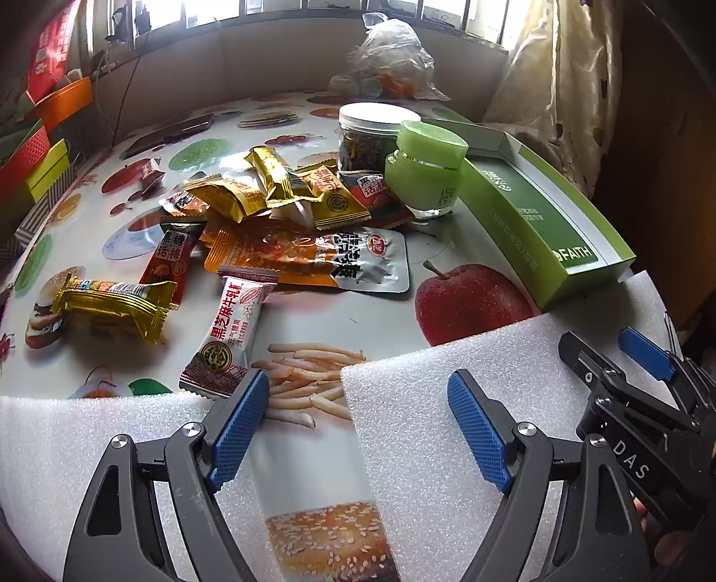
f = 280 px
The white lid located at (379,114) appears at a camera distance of 18.8cm.
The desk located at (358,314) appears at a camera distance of 14.6cm.
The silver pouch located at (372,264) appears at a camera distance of 16.1cm.
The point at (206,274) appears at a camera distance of 15.4cm.
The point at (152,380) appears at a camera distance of 11.2cm.
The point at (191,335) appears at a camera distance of 13.0cm.
